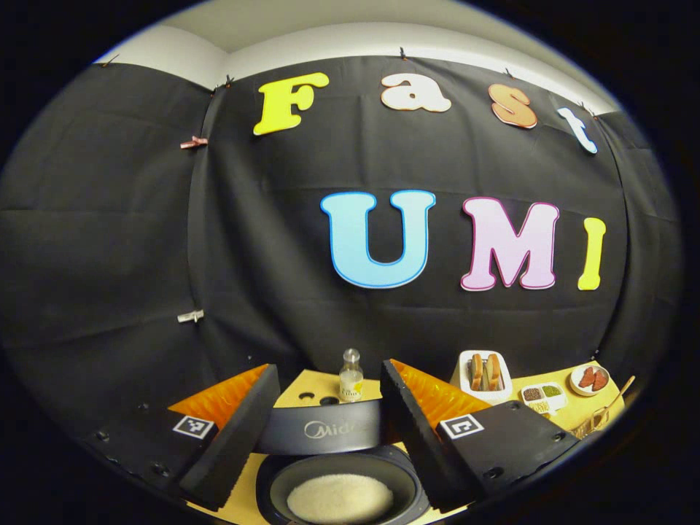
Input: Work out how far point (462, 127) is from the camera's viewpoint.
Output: 558mm
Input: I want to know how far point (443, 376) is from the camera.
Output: 612mm
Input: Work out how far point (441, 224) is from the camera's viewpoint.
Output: 603mm
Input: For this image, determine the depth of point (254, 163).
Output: 702mm
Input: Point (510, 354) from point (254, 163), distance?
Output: 1124mm
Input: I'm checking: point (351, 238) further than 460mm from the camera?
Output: yes
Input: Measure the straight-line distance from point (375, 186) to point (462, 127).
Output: 382mm
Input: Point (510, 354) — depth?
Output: 557mm
